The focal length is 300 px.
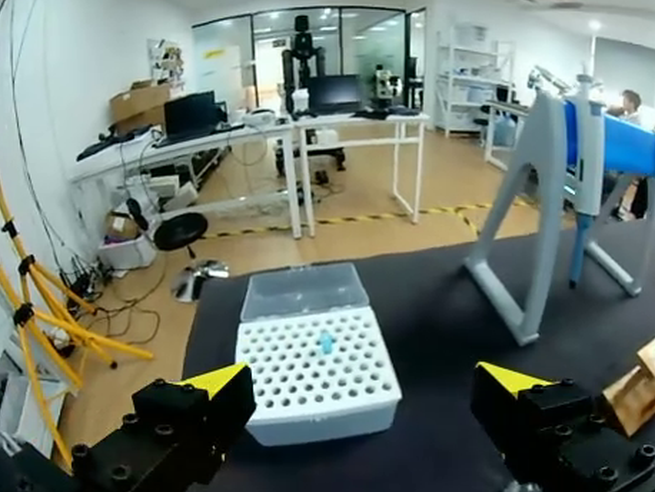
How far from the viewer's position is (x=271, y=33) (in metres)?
4.434

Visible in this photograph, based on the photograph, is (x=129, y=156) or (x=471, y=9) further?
(x=471, y=9)

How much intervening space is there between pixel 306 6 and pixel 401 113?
4353mm

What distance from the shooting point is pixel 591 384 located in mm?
222

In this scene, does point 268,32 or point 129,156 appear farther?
point 268,32

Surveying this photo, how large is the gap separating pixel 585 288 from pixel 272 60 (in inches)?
226.10

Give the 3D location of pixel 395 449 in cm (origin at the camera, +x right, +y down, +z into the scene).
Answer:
(5.5, 18.0, 22.0)

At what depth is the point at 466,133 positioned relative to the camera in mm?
4119

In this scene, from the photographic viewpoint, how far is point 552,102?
20.3 centimetres

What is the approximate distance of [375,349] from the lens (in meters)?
0.245

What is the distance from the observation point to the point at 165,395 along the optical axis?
2.76 inches

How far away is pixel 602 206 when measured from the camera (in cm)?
37.0

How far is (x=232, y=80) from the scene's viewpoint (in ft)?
15.615

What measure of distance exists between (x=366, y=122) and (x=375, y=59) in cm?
438.8

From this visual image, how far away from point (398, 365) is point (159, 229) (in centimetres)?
154.9

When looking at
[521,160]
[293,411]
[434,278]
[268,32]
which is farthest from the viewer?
[268,32]

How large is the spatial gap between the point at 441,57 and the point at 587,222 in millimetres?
4753

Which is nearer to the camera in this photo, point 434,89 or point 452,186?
point 452,186

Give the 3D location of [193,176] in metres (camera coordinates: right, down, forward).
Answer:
(-1.320, -0.679, 2.727)

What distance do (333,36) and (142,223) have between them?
16.561ft

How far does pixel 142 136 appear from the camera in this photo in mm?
1493

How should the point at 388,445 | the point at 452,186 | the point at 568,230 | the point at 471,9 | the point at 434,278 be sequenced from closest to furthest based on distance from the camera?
the point at 388,445, the point at 434,278, the point at 568,230, the point at 452,186, the point at 471,9

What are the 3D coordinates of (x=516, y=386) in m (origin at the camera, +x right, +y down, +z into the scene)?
(0.058, 0.044, 0.073)
